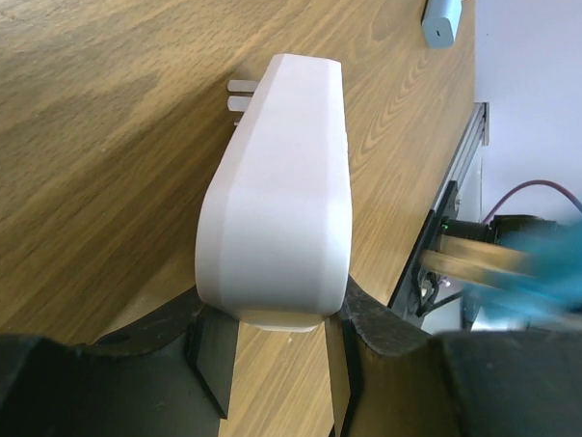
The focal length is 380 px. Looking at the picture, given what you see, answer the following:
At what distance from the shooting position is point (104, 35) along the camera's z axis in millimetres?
124

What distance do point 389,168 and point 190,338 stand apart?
0.994 feet

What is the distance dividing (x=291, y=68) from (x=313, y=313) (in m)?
0.099

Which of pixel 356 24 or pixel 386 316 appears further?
pixel 356 24

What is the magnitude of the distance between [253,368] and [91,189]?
0.462ft

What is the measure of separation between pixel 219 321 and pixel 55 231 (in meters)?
0.061

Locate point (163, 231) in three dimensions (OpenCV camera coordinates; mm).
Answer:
(-52, 5, 154)

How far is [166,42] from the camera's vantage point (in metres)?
0.143

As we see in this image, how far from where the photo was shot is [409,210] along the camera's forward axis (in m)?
0.422

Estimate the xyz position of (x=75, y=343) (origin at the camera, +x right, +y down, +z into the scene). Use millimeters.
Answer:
(-74, 43, 130)

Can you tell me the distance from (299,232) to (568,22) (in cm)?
66.9

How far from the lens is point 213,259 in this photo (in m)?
0.080

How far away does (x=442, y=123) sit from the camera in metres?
0.487

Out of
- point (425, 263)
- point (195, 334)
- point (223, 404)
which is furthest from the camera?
point (425, 263)

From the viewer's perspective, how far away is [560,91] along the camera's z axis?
60.5 centimetres

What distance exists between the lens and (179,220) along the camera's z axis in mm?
160

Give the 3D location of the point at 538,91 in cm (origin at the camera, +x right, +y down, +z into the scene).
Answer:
(41.3, -21.2, 62.0)

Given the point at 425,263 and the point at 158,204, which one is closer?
the point at 158,204

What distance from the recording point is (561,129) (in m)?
0.649

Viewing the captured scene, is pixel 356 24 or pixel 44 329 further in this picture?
pixel 356 24

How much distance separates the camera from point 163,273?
15.6 centimetres

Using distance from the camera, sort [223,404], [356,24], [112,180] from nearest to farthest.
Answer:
[223,404] → [112,180] → [356,24]

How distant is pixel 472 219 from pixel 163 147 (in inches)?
29.61
